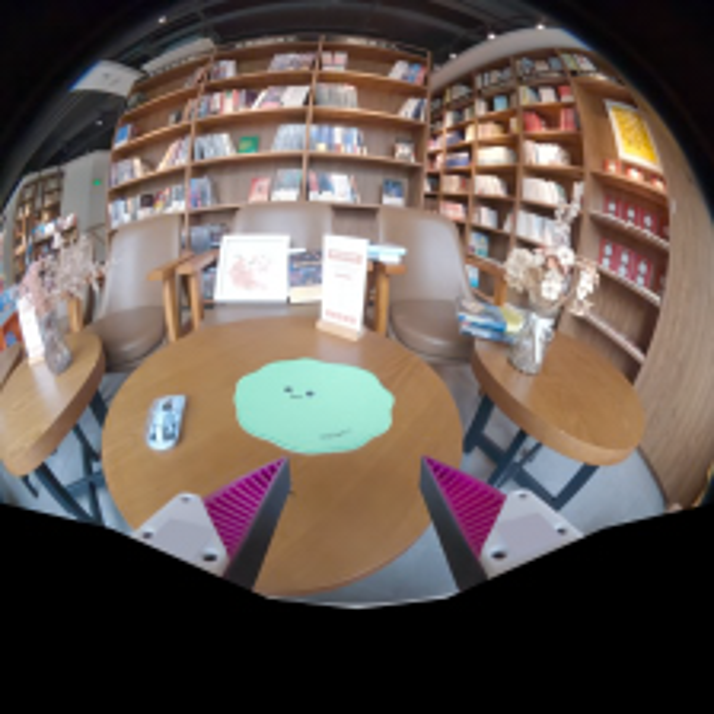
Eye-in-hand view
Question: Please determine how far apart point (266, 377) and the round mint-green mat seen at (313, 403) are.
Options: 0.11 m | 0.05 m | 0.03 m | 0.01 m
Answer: 0.11 m

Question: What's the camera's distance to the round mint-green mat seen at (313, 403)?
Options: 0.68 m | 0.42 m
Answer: 0.42 m

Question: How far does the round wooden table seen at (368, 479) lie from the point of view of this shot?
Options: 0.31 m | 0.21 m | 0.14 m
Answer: 0.31 m

